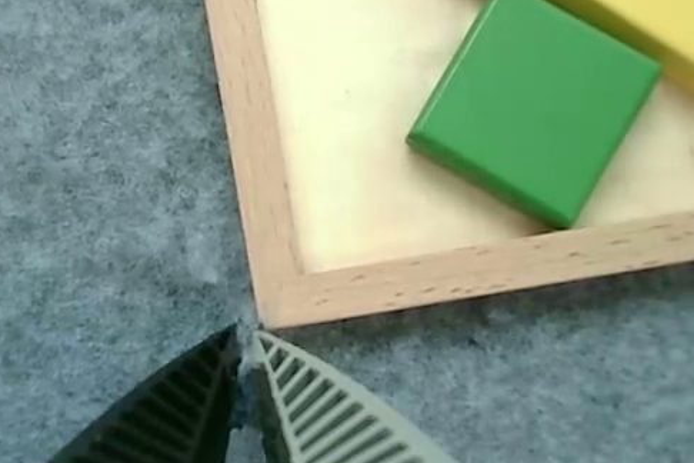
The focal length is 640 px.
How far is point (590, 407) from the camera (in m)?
0.13
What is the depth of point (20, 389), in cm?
13.4
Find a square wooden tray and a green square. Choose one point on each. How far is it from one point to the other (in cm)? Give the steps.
Square wooden tray: at (337, 20), depth ≈ 13.1 cm
Green square: at (531, 109), depth ≈ 11.8 cm
Gap in the image plane ≈ 4.0 cm
Depth gap = 13.1 − 11.8 = 1.3 cm
Distance = √(gap in the image plane² + depth gap²) = √(4.0² + 1.3²) = 4.2 cm
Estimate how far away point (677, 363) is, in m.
0.12
